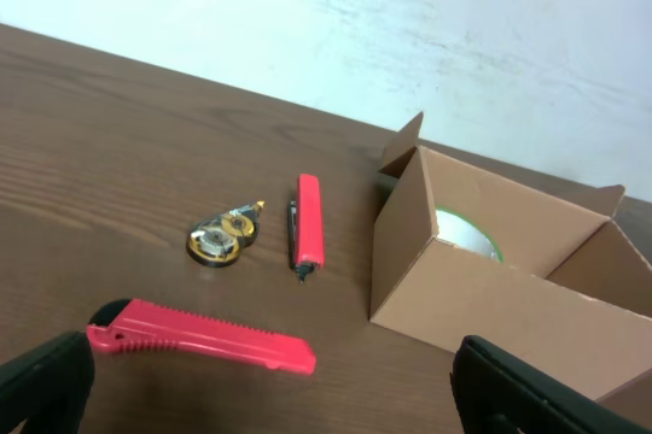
Q: Along the approach direction, how far is the box at 556,301 past the fingertips in cm? Roughly is fine. Spell it out.
A: thirteen centimetres
Q: Left/right offset of the box at 556,301 with respect to the end effector in cm? Roughly is fine. Spell it out.
A: right: eighteen centimetres
